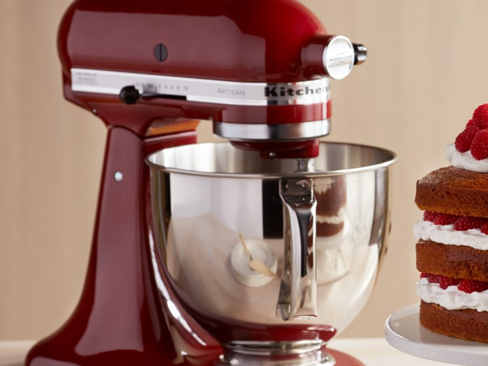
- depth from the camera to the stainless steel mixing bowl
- 4.3ft
